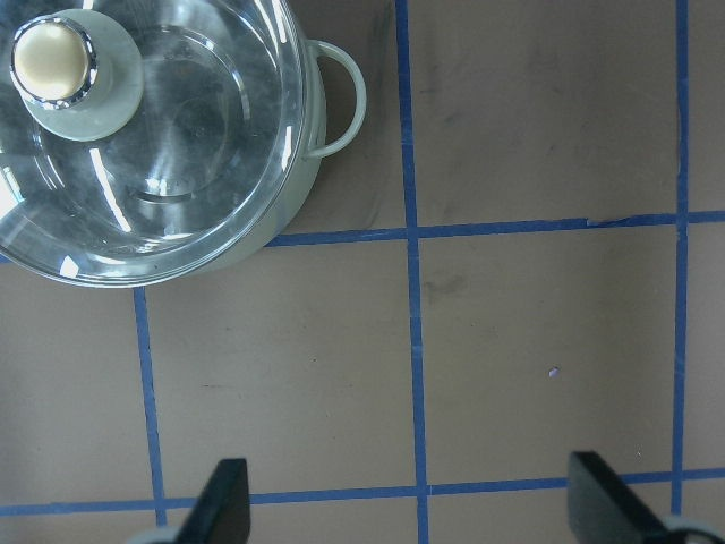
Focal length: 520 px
how far do my fingers have to go to hit the lid at (192, 146), each way
(in millimetres) Tell me briefly. 138 millimeters left, 128 millimeters up and 233 millimeters forward, gripper frame.
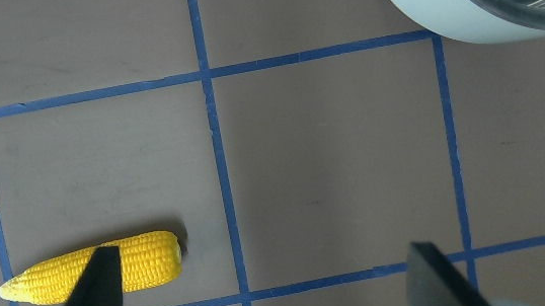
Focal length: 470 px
how far do my fingers have to go to hit the corn at (139, 259), each way
(in millimetres) Tell me briefly. 92 millimeters left, 135 millimeters down and 269 millimeters forward, gripper frame.
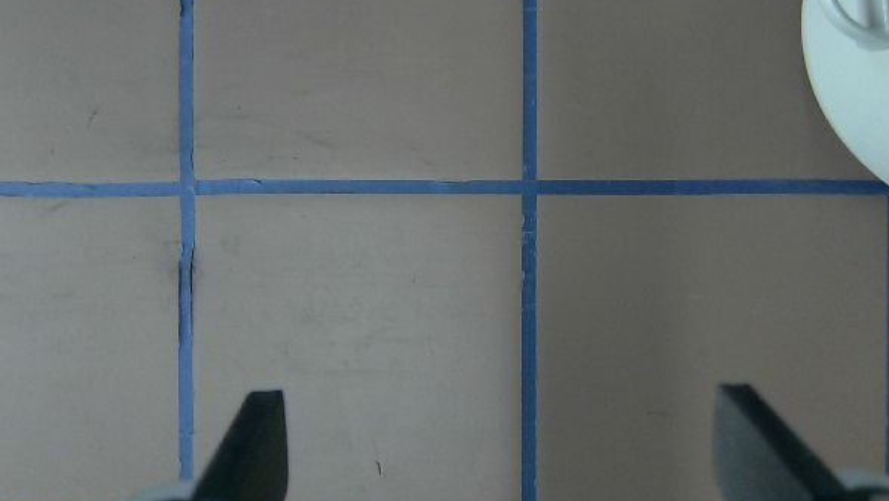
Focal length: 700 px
how far do my fingers have to go to hit the pot at (859, 58), each way
(in millimetres) Tell me briefly. 213 millimeters right, 85 millimeters up and 224 millimeters forward, gripper frame.
